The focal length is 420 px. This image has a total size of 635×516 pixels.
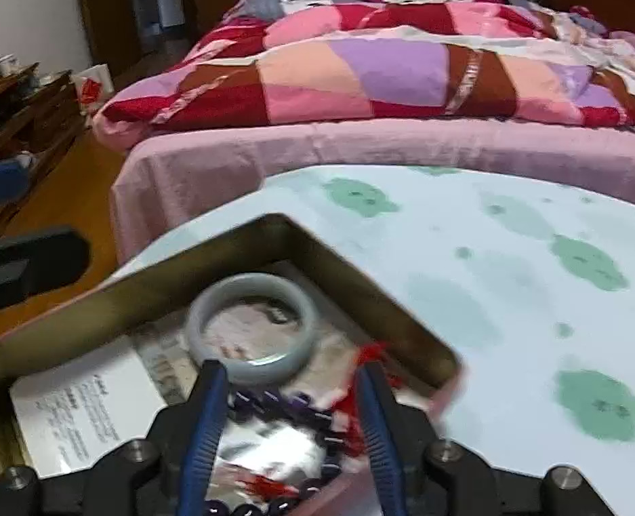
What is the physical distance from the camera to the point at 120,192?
802 millimetres

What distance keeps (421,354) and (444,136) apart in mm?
700

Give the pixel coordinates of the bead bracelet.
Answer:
[272, 405]

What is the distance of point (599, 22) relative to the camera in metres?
1.488

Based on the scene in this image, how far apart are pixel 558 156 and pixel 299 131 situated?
0.572m

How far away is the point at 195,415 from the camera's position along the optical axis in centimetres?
8.8

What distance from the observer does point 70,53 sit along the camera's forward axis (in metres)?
2.372

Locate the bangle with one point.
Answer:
(255, 331)

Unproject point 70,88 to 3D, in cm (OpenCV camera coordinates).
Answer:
(-134.2, -95.1, 185.8)

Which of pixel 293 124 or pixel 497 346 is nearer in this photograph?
pixel 497 346

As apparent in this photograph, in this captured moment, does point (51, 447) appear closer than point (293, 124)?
Yes

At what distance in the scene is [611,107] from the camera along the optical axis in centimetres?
84.8

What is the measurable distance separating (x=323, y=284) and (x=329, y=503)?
0.455ft

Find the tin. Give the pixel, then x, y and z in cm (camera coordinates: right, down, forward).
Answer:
(286, 222), at (-1.9, -2.1, 24.8)

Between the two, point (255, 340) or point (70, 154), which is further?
point (70, 154)

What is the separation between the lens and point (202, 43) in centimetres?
122.7

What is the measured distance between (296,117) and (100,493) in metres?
0.804

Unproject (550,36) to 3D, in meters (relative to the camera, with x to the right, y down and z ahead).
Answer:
(0.807, -0.749, 1.106)

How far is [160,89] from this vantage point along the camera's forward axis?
2.669 ft

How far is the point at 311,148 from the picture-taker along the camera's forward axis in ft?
2.578
